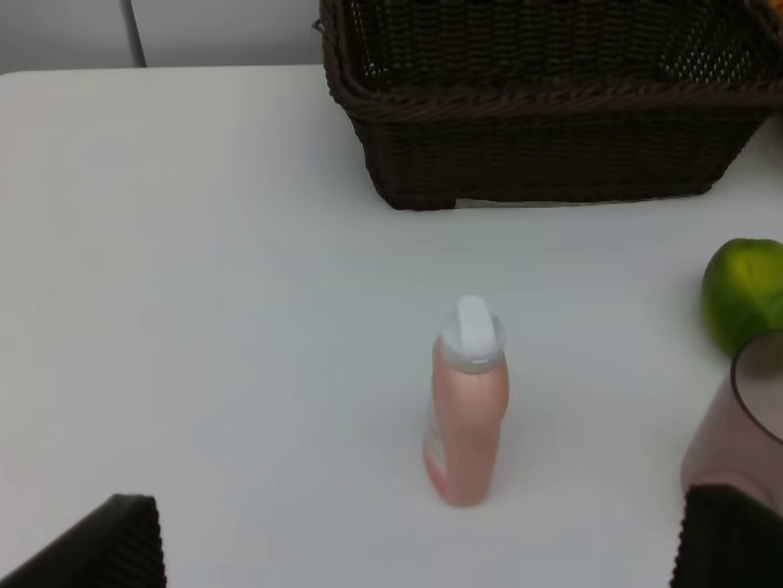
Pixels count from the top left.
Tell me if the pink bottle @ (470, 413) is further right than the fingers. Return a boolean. true
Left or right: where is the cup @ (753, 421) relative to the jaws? right
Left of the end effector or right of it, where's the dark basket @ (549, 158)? right
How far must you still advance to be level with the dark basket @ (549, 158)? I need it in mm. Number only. 394
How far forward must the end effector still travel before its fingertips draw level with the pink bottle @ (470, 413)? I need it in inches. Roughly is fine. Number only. 8
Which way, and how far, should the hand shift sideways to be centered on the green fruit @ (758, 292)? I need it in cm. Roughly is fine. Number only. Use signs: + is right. 19
